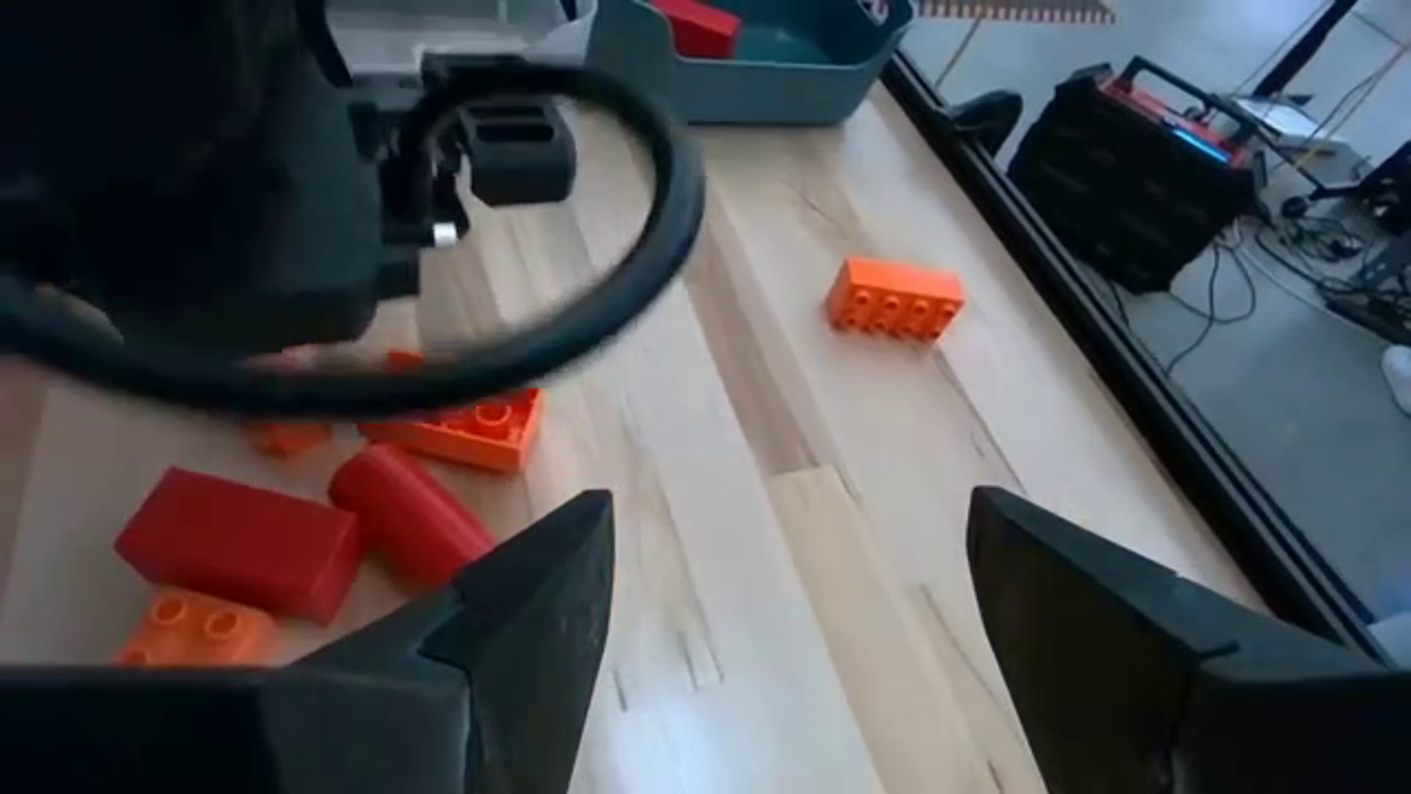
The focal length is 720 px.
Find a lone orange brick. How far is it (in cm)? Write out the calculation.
Position in the image: (896, 296)
Opposite edges: (830, 290), (958, 311)
Size in the image = sqrt((958 - 830)**2 + (311 - 290)**2) = 130 px
Actual size ~ 6.8 cm
Distance = focal length * actual size / size in the image = 720 * 6.8 / 130 = 37.7 cm
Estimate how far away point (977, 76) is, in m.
2.473
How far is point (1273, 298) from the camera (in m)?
2.094
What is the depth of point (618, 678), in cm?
25.3
